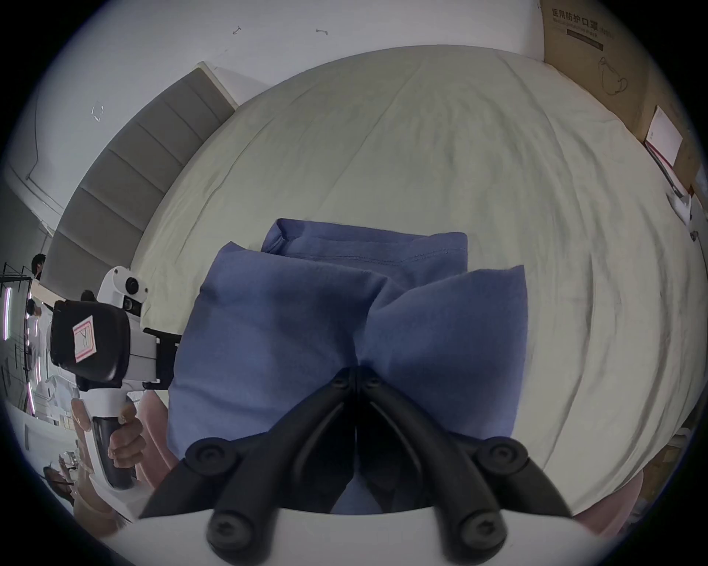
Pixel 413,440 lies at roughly 54 mm from the camera.
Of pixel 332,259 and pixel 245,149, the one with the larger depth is pixel 245,149.
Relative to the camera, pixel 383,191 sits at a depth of 160 mm.
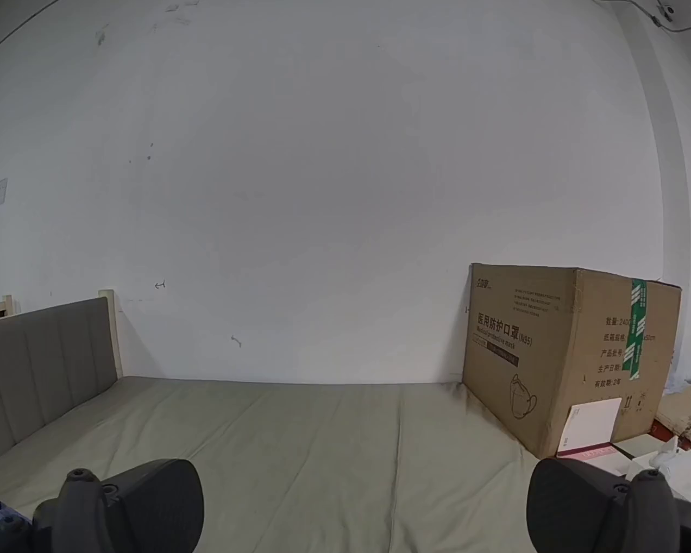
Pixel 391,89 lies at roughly 1133 mm from the camera.
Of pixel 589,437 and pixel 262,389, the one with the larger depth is pixel 262,389.
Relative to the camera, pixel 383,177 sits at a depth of 1144 mm.
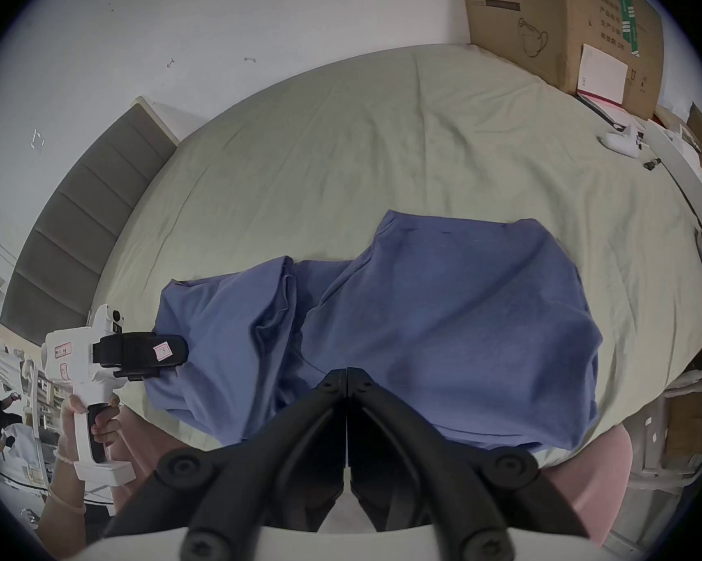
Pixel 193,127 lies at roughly 840 mm from the camera.
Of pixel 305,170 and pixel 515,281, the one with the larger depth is pixel 305,170.
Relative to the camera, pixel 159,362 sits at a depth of 193 mm.
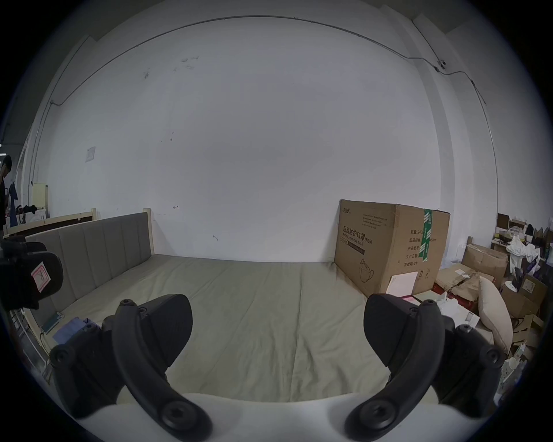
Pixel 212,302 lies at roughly 636 mm from the camera.
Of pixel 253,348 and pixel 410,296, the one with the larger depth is pixel 410,296.
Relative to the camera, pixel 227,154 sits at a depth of 1076 mm.
